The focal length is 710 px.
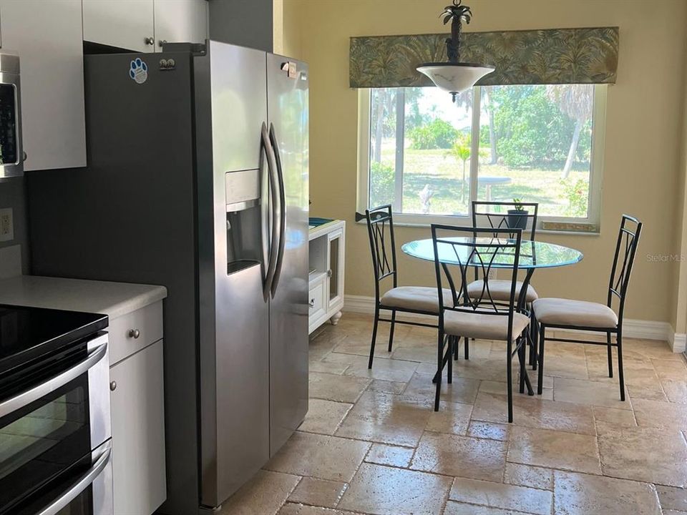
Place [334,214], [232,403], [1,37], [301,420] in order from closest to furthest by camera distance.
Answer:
1. [1,37]
2. [232,403]
3. [301,420]
4. [334,214]

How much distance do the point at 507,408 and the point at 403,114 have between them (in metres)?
2.62

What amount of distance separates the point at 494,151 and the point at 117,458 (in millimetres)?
3824

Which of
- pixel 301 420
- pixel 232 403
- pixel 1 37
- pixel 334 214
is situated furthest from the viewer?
pixel 334 214

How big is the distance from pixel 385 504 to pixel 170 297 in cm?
117

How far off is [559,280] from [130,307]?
3.67 m

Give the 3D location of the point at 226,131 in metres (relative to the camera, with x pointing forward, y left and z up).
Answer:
(2.52, 0.42, 0.45)

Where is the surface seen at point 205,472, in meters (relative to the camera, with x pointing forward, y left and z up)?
(2.64, 0.51, -0.80)

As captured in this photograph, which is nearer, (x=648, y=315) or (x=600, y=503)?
(x=600, y=503)

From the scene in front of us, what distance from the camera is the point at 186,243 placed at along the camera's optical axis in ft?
8.30

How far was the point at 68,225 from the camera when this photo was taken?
104 inches

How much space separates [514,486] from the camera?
2.95 m

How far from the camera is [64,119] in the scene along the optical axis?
8.02 feet

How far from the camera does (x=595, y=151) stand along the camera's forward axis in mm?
5098

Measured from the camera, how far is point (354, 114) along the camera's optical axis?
217 inches

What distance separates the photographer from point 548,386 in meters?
4.14

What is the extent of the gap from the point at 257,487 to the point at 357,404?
100 cm

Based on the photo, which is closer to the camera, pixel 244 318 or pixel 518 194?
pixel 244 318

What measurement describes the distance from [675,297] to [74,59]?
4116 millimetres

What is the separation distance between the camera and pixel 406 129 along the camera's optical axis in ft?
18.1

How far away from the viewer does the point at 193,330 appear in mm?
2572

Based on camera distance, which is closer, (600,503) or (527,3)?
(600,503)

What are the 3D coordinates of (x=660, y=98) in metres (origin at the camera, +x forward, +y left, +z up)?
(4.83, -2.16, 1.08)
